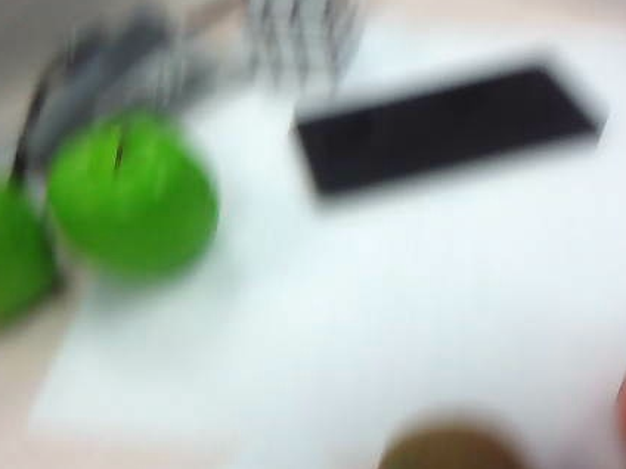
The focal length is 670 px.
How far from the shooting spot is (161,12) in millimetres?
528

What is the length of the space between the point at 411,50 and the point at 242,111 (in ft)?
0.406

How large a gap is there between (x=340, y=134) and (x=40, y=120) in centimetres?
17.7

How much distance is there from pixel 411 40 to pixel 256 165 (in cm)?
15.6

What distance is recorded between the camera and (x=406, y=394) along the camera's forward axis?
28.6cm

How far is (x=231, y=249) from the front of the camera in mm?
359

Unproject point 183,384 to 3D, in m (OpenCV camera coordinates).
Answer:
(-0.059, 0.069, 0.306)

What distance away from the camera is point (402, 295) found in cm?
32.2

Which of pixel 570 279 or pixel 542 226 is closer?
pixel 570 279

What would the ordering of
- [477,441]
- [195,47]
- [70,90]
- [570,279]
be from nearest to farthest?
[477,441] → [570,279] → [70,90] → [195,47]

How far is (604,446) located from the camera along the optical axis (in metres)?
0.258

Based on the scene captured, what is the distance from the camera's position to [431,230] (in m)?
0.348

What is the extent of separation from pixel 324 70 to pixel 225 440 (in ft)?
0.837

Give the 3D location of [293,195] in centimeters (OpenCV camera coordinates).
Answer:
(-1.1, -2.2, 38.1)

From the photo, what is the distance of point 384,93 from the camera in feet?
1.365

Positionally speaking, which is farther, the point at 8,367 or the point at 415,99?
the point at 415,99

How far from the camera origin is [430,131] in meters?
0.386

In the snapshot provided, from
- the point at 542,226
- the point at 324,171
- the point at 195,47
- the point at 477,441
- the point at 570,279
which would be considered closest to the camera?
the point at 477,441

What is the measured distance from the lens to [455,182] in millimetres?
370

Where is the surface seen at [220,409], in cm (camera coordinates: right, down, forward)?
(-4.1, 7.7, 29.4)

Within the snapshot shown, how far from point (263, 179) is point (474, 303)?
0.148m

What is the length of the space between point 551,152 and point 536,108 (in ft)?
0.098

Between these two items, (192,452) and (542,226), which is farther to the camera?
(542,226)
